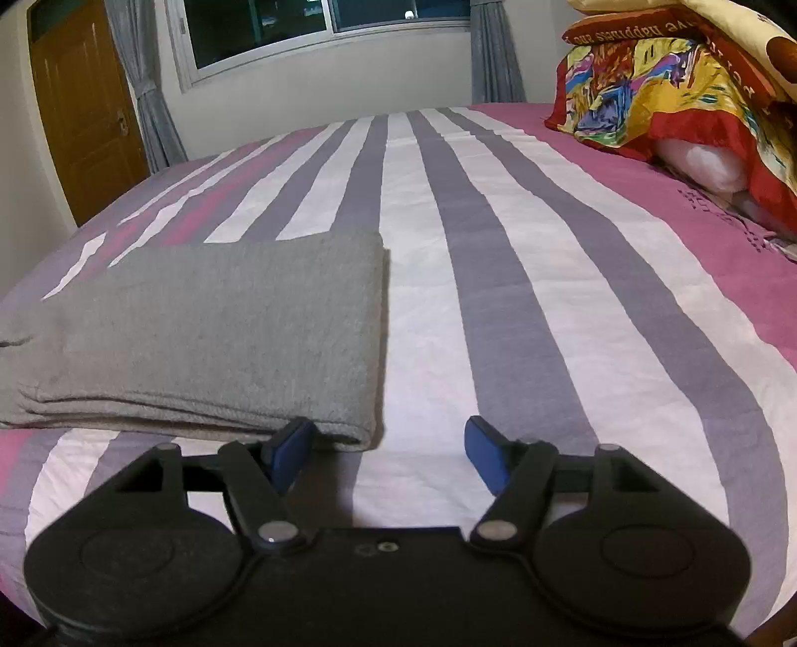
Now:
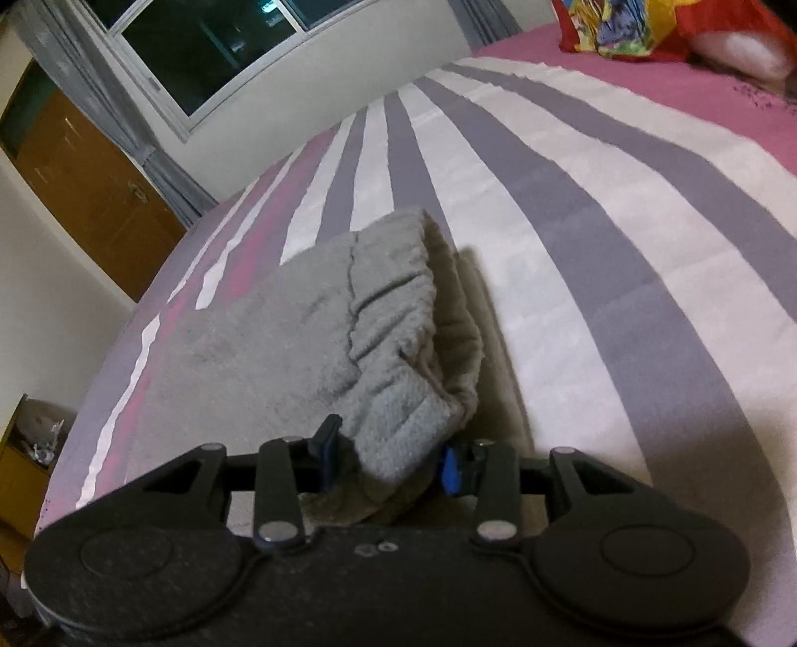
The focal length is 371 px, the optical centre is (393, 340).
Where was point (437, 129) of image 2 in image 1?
[405, 152]
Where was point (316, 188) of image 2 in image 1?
[283, 170]
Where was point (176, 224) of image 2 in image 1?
[143, 167]
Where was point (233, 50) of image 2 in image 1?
[263, 24]
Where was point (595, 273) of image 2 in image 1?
[478, 271]
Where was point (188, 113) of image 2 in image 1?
[198, 66]
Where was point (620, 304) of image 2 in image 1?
[489, 292]
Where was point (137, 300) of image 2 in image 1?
[80, 224]
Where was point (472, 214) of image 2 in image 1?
[401, 216]
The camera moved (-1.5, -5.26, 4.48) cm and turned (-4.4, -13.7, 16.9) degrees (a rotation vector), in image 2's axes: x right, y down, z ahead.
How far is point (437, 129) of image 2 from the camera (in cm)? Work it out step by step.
Match in image 1: (405, 152)
Lens distortion: too large to triangulate
Depth: about 46.3 cm
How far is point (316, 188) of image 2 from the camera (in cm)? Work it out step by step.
Match in image 1: (283, 170)
Lens distortion: too large to triangulate
Depth: about 57.3 cm
